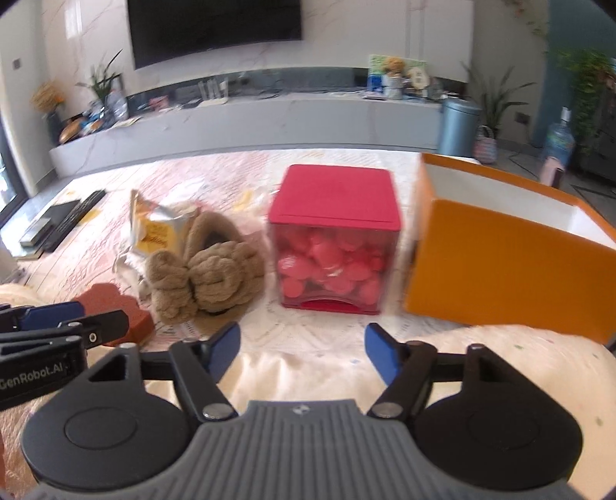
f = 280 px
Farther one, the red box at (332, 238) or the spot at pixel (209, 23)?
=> spot at pixel (209, 23)
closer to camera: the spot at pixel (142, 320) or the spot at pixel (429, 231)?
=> spot at pixel (429, 231)
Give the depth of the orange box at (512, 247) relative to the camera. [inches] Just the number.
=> 7.8
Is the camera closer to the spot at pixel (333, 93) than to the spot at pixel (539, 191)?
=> no
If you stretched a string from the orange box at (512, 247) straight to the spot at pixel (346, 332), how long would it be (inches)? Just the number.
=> 7.2
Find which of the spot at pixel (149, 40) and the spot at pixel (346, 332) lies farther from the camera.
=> spot at pixel (149, 40)
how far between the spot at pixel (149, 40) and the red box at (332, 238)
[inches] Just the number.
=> 82.5
